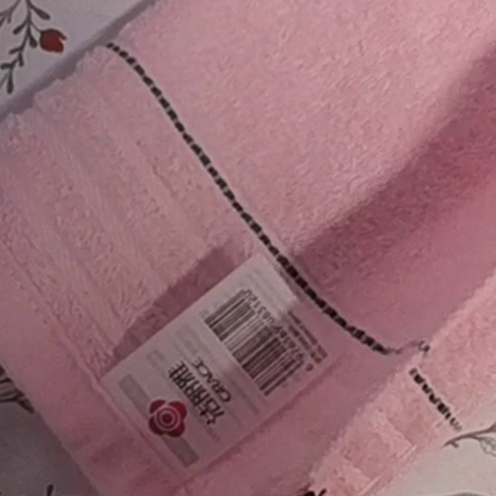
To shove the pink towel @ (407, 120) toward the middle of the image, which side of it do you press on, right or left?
right
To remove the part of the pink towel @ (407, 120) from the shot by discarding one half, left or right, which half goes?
right
